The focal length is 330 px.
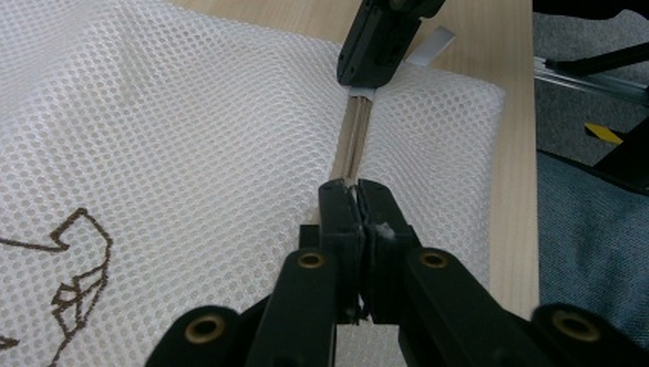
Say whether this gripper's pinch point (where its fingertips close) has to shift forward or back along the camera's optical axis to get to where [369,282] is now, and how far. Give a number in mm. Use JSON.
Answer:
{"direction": "back", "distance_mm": 34}

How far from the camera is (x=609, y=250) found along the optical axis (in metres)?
0.202

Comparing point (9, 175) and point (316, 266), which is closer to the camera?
point (316, 266)

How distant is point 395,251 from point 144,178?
11.7cm

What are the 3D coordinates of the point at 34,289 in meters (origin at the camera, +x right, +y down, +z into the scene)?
(-0.107, 0.039, 0.121)

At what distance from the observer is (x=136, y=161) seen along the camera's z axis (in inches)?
5.75

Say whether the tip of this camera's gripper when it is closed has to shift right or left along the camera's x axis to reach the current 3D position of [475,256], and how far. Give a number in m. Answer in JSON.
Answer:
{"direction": "right", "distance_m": 0.054}

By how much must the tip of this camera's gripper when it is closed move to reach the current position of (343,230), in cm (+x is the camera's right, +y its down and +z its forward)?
(-0.5, 0.4, -3.4)

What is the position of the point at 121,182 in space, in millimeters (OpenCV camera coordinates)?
(-87, 0, 141)

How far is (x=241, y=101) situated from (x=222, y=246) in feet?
0.237

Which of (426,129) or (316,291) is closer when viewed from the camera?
(316,291)

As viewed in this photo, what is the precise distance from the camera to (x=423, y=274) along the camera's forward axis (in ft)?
0.215

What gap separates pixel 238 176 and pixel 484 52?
163 mm

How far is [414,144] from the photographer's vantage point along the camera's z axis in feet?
0.524

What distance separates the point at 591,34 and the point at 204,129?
152.2 cm

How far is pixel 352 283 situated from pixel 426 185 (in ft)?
0.277

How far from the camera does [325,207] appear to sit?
9.0cm

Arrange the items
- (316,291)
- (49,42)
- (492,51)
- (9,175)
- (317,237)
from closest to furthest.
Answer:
(316,291)
(317,237)
(9,175)
(49,42)
(492,51)

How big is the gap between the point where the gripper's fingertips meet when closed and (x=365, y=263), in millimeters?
34

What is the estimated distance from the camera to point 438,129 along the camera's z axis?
0.540 ft

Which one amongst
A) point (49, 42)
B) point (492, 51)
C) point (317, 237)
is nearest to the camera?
point (317, 237)

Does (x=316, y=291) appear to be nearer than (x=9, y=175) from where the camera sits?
Yes

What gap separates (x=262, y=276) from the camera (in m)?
0.132

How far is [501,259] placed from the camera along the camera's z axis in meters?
0.148

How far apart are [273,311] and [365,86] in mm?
137

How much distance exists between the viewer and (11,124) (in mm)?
142

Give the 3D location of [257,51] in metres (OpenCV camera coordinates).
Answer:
(-0.036, -0.071, 0.177)
